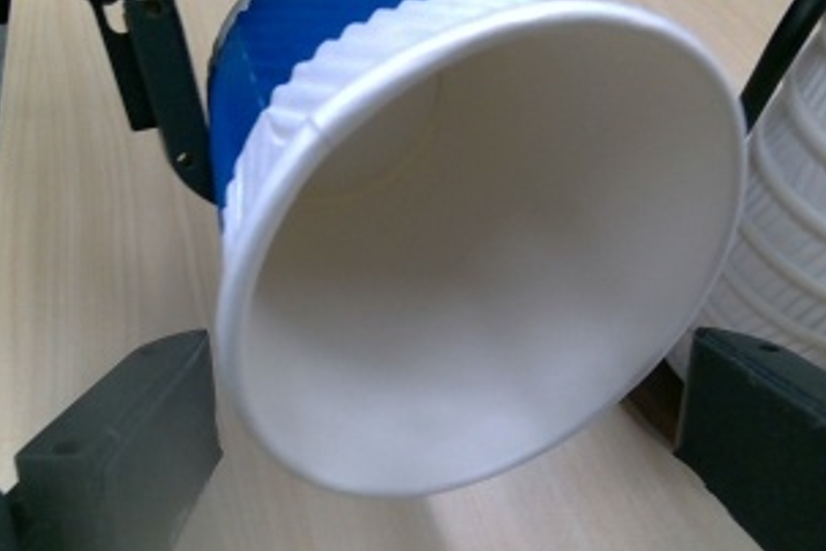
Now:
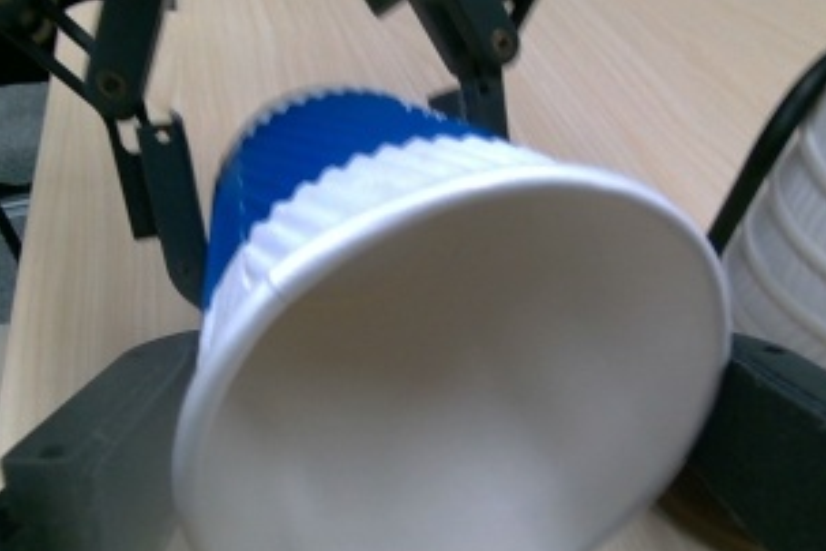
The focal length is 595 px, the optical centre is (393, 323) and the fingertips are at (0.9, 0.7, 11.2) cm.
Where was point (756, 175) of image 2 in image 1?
[775, 71]
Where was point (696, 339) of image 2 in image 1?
[708, 217]
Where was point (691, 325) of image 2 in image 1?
[706, 201]
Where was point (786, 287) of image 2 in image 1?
[800, 194]
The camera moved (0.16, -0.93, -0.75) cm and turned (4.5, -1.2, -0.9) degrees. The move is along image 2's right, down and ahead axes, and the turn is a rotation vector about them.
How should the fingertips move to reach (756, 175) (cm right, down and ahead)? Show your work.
Same point in image 1: (775, 71)
Lens distortion: small
Corrected for the turn = (775, 71) rotated by (-4.5, 1.2, 0.9) degrees = (785, 127)
Shift in y = 127 - 175 = -48 px
Pixels from centre = 127 - 323 = -196 px
Depth = (focal length × move down - pixels from centre × move ahead) / shift = (595 × (-0.93) - (-196) × (-0.75)) / (-48) = (-553.35 - 147) / (-48) = -700.35 / (-48) = 14.6 cm
Right of the camera = (x - centre x) × depth / focal length = (756 - 393) × 14.6 / 595 = 8.9 cm
Down from the camera = (y - centre y) × depth / focal length = (175 - 323) × 14.6 / 595 = -3.6 cm
From the fingertips = (right, down, depth) - fingertips = (8.9, -3.6, 14.6) - (0.9, 0.7, 11.2) = (8.0, -4.3, 3.4) cm
Between the fingers? no
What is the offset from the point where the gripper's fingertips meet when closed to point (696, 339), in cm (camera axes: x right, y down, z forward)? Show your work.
Same point in image 1: (708, 217)
Lens distortion: small
Corrected for the turn = (708, 217) rotated by (-4.5, 1.2, 0.9) degrees = (722, 269)
Shift in y = 269 - 339 = -70 px
Pixels from centre = 269 - 323 = -54 px
Depth = (focal length × move down - pixels from centre × move ahead) / shift = (595 × (-0.93) - (-54) × (-0.75)) / (-70) = (-553.35 - 40.5) / (-70) = -593.85 / (-70) = 8.5 cm
Right of the camera = (x - centre x) × depth / focal length = (696 - 393) × 8.5 / 595 = 4.3 cm
Down from the camera = (y - centre y) × depth / focal length = (339 - 323) × 8.5 / 595 = 0.2 cm
From the fingertips = (right, down, depth) - fingertips = (4.3, 0.2, 8.5) - (0.9, 0.7, 11.2) = (3.4, -0.5, -2.7) cm
Between the fingers? maybe
